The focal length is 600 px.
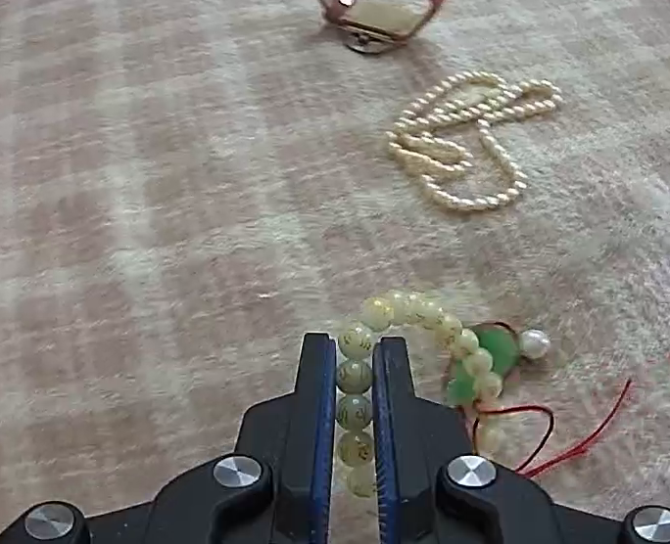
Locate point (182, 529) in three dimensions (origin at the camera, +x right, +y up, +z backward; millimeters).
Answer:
(-19, -32, -68)

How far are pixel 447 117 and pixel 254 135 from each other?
0.072 meters

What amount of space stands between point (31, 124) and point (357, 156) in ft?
0.431

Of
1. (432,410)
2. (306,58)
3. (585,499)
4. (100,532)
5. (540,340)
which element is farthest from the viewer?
(306,58)

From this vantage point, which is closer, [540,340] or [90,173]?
[540,340]

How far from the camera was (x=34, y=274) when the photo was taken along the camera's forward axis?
7.19 inches

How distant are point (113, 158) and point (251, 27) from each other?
90 mm

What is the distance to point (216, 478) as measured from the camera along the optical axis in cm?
7.8

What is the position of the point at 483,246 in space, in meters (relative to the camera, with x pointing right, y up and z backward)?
(0.048, 0.008, -0.194)

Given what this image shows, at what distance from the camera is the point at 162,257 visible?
0.188 metres

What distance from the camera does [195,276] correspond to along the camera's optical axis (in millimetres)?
186

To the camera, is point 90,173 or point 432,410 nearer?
point 432,410

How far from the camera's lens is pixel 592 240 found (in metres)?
0.196

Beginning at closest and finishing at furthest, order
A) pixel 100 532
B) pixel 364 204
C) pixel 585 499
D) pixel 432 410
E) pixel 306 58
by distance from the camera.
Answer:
pixel 100 532, pixel 432 410, pixel 585 499, pixel 364 204, pixel 306 58

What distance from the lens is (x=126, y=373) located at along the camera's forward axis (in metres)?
0.168

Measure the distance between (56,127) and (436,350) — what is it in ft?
0.542

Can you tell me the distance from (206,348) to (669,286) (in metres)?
0.154

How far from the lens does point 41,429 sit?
6.21 inches

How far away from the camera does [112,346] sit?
0.566ft

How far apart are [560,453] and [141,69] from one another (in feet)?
0.698

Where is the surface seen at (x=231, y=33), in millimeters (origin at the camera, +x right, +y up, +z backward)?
(-46, 104, -248)

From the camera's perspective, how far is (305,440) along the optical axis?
8.7cm

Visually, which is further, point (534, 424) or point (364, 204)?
point (364, 204)
